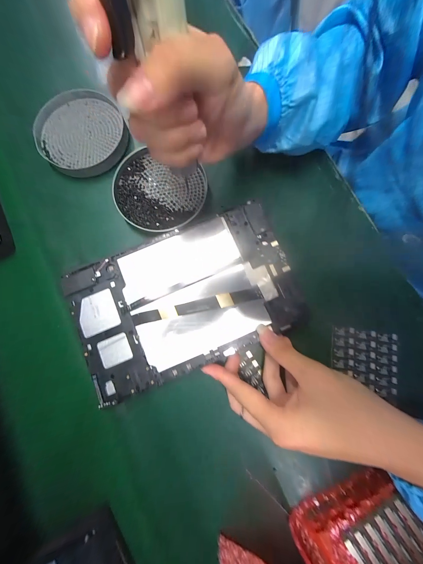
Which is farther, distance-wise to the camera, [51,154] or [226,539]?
[51,154]

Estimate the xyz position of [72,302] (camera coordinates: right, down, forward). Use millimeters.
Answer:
(-155, 22, 232)

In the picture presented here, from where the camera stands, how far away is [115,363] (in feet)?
0.733

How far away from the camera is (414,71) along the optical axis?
0.779ft

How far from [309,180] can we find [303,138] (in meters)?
0.071

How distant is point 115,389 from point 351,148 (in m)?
0.499

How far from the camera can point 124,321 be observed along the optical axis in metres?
0.229

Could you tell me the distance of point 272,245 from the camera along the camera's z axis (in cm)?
23.8

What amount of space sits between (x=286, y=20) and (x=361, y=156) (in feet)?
1.709

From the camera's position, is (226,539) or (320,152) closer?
(226,539)

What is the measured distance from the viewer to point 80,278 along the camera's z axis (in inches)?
9.17

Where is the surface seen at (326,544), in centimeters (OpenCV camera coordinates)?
(11.4, 26.0, 20.6)

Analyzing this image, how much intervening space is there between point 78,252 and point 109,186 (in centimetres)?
9.3

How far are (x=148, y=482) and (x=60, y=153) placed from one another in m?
0.458

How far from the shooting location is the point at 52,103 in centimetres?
28.2

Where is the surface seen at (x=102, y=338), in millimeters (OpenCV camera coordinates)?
(-118, 62, 227)

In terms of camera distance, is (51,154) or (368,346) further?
(51,154)

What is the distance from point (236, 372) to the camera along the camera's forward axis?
0.751 feet

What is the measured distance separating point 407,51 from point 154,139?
0.995 ft

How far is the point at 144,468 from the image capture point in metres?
0.295

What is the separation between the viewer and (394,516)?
0.693 feet
